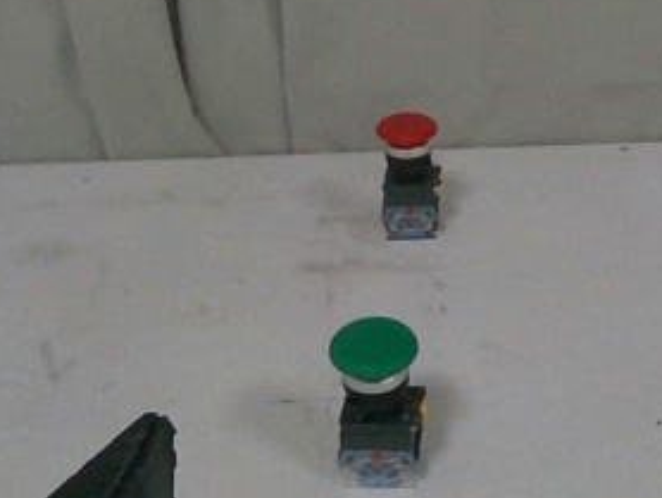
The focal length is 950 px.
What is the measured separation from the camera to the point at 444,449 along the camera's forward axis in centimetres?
45.1

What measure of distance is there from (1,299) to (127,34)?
19.1cm

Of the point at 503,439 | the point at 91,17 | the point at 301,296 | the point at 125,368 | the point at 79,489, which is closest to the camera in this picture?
the point at 79,489

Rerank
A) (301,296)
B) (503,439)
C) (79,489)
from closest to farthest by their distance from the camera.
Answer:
(79,489)
(503,439)
(301,296)

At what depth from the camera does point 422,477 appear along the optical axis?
17.26 inches

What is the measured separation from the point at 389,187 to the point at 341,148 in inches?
5.11

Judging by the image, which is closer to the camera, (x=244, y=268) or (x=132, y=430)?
(x=132, y=430)

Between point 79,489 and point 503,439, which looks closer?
point 79,489

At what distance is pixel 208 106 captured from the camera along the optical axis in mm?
693

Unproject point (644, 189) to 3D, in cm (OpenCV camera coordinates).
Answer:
(21.7, -4.1, 63.6)

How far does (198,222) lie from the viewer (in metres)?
0.648

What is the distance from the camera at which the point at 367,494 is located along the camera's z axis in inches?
17.09

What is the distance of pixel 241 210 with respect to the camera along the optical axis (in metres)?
0.656

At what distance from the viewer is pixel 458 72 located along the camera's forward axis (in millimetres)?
660

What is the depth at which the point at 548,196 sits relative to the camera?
2.092ft

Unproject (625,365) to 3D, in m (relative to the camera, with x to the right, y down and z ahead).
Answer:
(0.155, 0.062, 0.488)

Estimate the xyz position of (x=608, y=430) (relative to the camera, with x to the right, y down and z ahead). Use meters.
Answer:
(0.134, 0.088, 0.450)

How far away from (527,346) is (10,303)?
1.000ft

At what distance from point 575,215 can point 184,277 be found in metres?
0.253

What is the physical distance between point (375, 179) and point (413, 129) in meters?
0.102

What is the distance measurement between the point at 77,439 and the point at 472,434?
0.193m

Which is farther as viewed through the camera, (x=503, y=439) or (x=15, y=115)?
(x=15, y=115)

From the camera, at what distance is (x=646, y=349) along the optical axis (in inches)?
19.57
